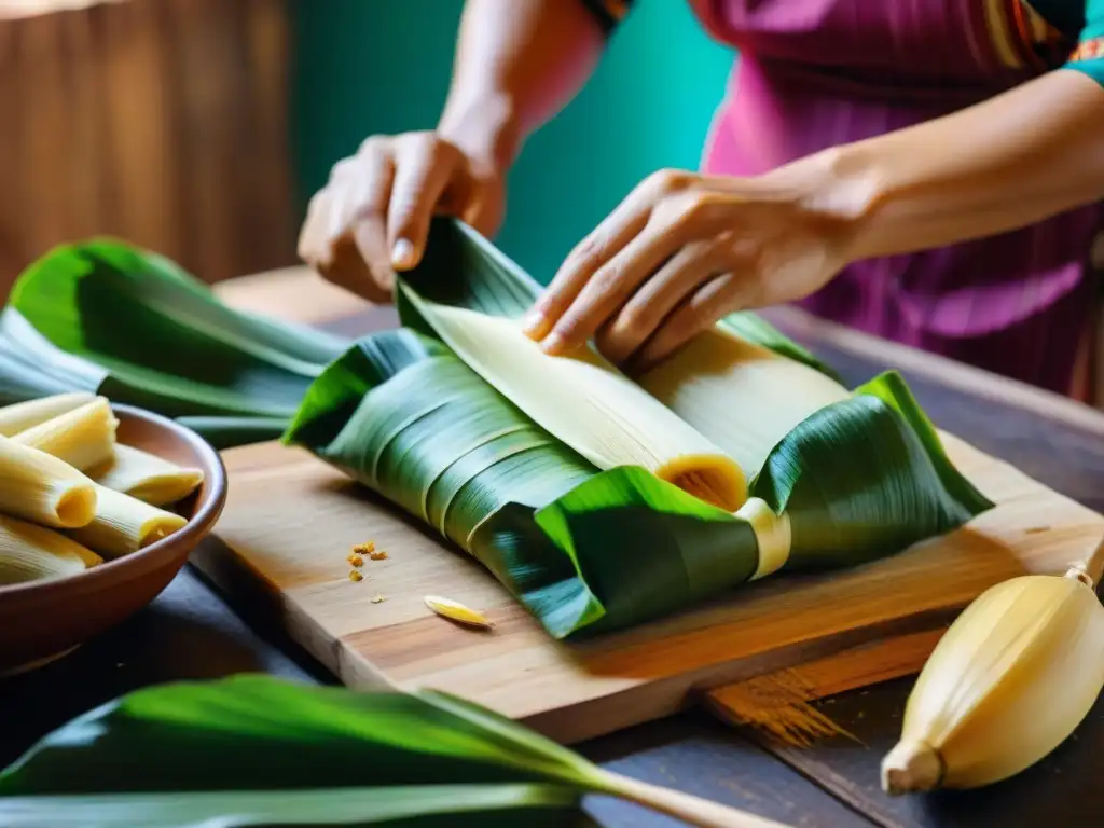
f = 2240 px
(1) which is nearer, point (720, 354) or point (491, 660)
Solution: point (491, 660)
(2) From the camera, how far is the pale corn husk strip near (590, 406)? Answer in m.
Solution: 1.025
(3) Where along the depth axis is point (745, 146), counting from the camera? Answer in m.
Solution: 1.387
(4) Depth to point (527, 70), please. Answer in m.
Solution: 1.380
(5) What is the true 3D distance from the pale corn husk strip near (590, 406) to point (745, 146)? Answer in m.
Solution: 0.410
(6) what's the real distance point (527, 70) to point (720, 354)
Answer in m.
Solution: 0.355
